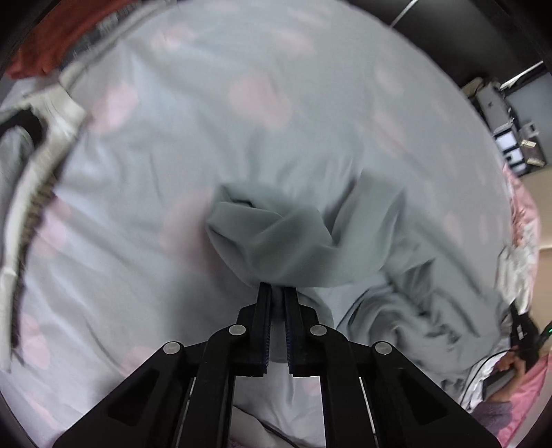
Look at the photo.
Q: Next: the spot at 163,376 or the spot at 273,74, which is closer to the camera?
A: the spot at 163,376
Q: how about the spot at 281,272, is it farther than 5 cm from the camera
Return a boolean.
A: true
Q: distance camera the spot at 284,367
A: approx. 14.5 cm
